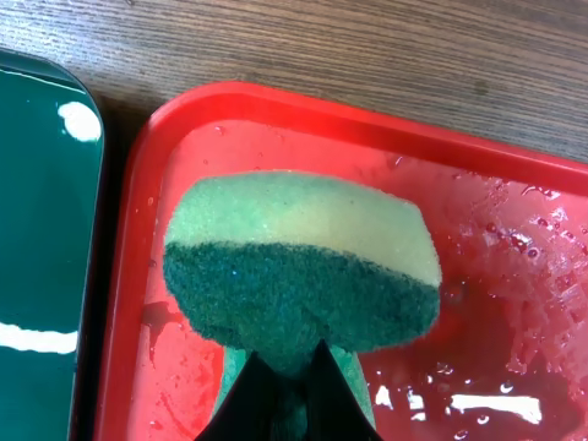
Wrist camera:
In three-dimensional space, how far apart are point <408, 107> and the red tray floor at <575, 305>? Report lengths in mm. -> 155 mm or so.
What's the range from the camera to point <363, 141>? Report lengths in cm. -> Roughly 19 cm.
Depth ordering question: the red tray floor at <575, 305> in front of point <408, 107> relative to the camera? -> No
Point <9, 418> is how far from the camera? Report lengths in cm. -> Around 20 cm.
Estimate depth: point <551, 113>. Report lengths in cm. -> I'd estimate 20 cm.
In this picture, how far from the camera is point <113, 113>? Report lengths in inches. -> Its depth is about 7 in.
